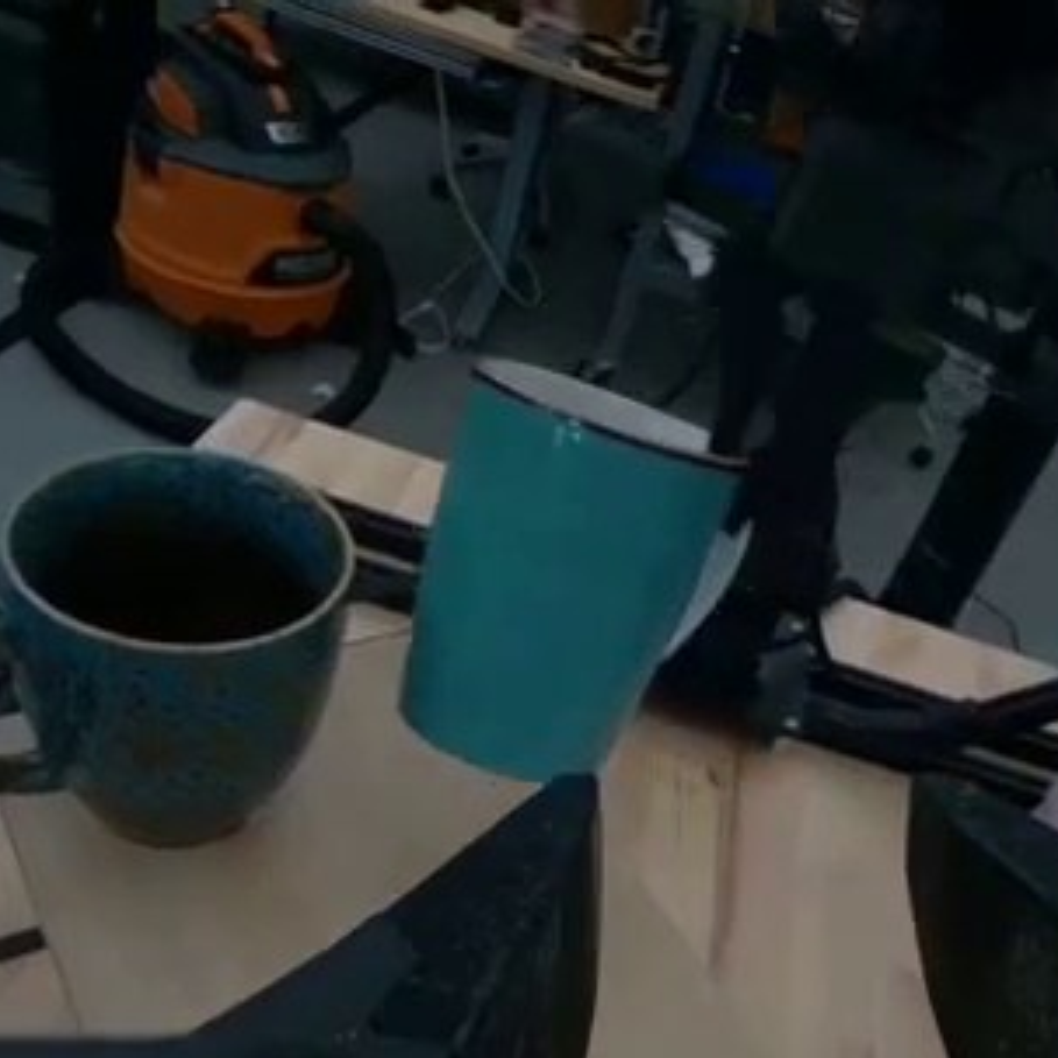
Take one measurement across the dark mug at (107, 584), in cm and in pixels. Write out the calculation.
Actual span ≈ 11.1 cm
Edge pixels: (54, 786), (143, 452)
Span in the image = √((143 - 54)² + (786 - 452)²) = 346 px
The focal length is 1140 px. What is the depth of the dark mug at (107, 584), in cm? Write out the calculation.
Distance = focal length · actual span / span in the image = 1140 · 11.1 / 346 = 36.6 cm
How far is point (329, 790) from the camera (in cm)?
43.1
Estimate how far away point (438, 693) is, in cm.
36.3
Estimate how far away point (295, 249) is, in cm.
238.8
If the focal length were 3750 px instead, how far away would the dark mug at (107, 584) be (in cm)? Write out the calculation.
Distance = focal length · actual span / span in the image = 3750 · 11.1 / 346 = 120.3 cm
